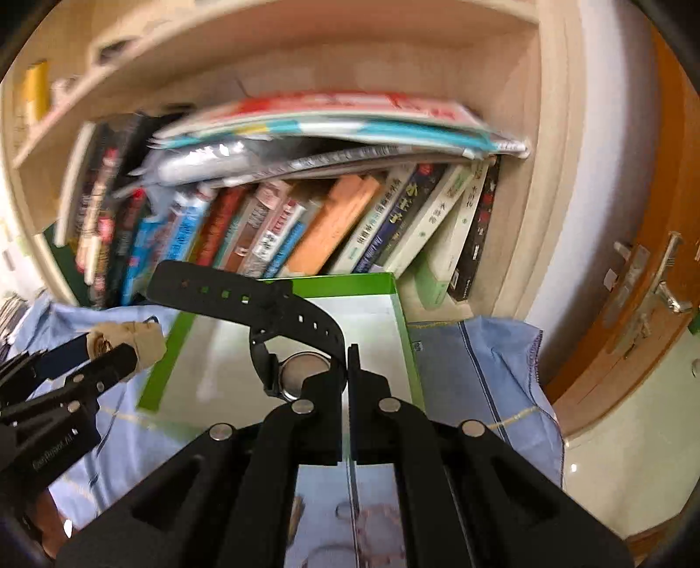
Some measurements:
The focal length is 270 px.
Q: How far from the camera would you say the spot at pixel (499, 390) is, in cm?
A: 26.6 centimeters
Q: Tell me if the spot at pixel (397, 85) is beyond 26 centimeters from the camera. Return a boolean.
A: true
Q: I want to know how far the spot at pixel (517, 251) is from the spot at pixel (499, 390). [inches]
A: 6.4 inches
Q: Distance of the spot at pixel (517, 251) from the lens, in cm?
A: 24.6 centimeters
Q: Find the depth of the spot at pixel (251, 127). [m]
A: 0.178 meters
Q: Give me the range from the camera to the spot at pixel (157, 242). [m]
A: 0.324 meters
